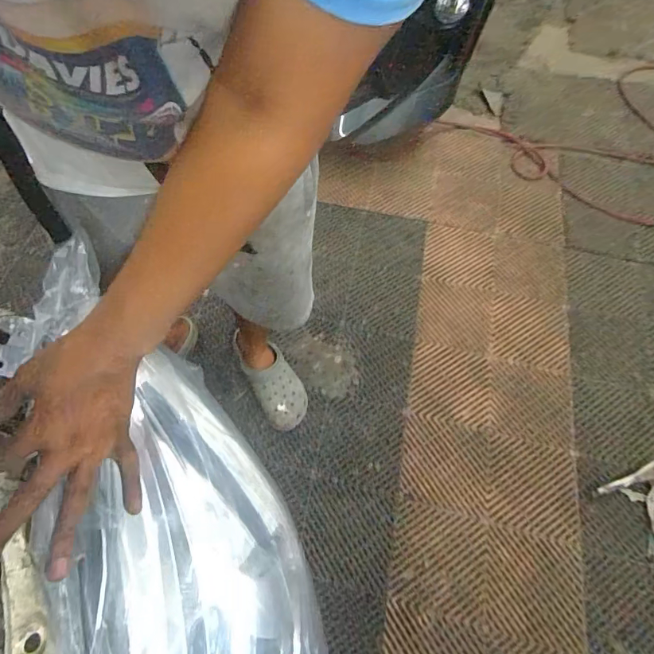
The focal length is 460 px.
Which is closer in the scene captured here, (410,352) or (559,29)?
(410,352)

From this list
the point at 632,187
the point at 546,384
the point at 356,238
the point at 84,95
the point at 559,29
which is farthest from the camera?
the point at 559,29

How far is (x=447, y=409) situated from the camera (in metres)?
1.249

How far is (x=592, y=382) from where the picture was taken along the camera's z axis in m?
1.307

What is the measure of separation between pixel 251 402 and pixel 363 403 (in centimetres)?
28.3

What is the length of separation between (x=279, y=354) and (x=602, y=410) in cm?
80.4

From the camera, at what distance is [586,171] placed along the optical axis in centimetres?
168.1

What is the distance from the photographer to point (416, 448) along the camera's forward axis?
3.944ft

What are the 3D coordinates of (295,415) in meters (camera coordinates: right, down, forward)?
(-0.085, 0.207, 1.157)

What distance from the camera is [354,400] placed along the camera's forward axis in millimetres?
1232

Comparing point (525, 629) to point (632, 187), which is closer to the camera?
point (525, 629)

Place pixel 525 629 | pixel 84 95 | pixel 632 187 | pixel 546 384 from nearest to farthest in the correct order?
1. pixel 84 95
2. pixel 525 629
3. pixel 546 384
4. pixel 632 187

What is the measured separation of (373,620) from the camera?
1061 mm

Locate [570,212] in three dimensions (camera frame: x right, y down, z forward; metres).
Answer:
(0.763, -0.379, 1.557)

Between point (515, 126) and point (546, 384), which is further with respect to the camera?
point (515, 126)

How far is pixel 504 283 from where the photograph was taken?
4.520ft

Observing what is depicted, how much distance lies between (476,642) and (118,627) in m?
0.937

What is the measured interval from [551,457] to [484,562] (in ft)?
0.944

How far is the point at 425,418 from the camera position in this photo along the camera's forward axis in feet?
4.052

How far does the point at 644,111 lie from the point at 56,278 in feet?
6.623

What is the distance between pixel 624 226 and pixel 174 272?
1.606 meters

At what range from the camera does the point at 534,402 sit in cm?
126.6

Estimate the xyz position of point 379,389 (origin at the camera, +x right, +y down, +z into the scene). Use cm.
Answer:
(12.5, 15.1, 124.7)
